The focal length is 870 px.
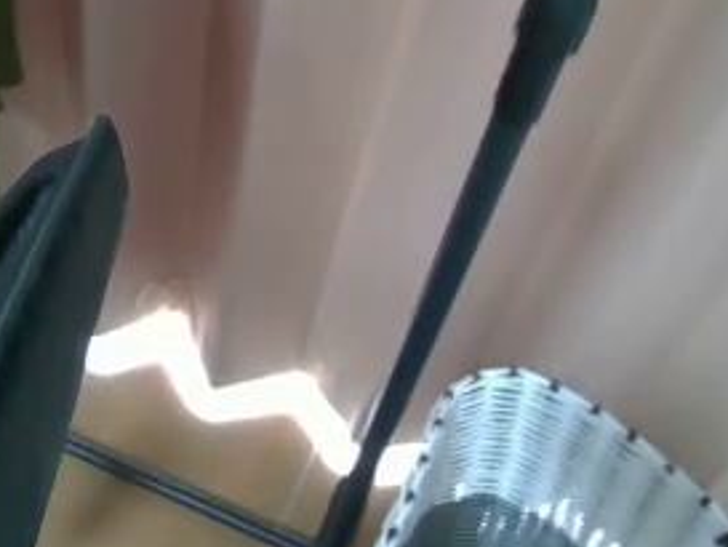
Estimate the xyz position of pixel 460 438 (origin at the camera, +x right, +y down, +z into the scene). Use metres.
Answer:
(0.075, 0.128, 0.693)

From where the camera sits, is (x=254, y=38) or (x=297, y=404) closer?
(x=254, y=38)

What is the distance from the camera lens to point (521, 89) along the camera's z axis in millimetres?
411

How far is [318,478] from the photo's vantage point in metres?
1.047

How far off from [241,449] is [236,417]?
0.133 ft

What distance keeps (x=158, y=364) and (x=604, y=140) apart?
2.010ft

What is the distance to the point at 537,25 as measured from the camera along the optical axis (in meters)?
0.384

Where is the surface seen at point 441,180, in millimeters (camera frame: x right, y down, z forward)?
(73, -89, 825)

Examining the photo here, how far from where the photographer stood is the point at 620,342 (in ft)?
2.852

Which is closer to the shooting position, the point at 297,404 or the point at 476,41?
the point at 476,41

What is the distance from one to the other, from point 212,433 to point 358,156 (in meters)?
0.405

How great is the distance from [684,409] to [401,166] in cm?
38.2

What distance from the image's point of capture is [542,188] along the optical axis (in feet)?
2.598

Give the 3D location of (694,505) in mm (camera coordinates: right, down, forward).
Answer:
(232, 162, 622)

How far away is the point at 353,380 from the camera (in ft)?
3.531

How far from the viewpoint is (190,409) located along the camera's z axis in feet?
3.484

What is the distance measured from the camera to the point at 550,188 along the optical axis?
788 millimetres

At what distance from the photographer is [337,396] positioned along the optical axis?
3.616ft

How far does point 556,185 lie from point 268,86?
281 millimetres

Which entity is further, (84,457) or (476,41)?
(84,457)

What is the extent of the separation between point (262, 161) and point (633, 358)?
0.421m
